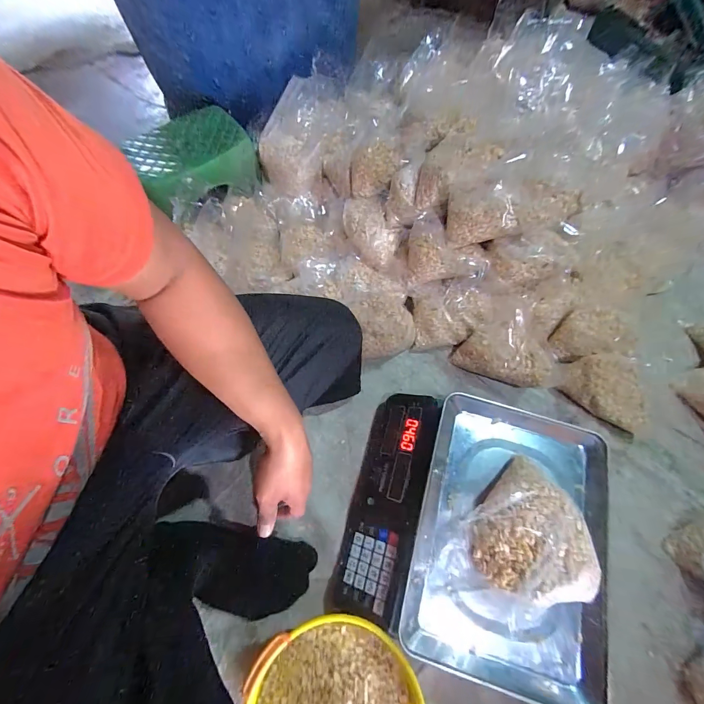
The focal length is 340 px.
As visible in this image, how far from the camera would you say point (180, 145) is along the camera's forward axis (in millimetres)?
709

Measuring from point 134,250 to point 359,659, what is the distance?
52.3 centimetres

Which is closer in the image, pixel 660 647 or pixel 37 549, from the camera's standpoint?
pixel 37 549

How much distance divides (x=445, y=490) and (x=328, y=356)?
9.86 inches

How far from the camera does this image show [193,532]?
0.508m

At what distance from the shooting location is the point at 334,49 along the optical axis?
76.9 cm

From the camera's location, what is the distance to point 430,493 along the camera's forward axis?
1.575 ft

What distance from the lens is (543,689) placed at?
38.1 cm

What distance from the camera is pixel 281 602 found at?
48.8 cm

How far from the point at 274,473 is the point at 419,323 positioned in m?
0.381

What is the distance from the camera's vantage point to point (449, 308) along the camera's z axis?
625 mm

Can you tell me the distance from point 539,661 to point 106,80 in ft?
5.151

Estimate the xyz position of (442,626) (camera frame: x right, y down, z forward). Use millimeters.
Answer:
(108, 327, 404)

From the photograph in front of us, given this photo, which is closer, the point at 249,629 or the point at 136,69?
the point at 249,629

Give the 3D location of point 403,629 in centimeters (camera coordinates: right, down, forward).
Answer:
(6.0, 32.1, 39.3)

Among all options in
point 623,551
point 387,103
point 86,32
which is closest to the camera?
point 623,551

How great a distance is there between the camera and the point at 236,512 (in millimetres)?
538

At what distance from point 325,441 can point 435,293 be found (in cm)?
33.9

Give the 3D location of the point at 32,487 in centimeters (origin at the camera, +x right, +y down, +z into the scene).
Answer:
(-18.3, 7.7, 19.4)

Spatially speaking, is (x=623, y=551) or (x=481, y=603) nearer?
(x=481, y=603)

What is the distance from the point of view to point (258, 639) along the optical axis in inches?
18.85

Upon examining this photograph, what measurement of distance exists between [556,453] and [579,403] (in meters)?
0.159

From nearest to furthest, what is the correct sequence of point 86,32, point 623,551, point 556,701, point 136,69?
1. point 556,701
2. point 623,551
3. point 136,69
4. point 86,32
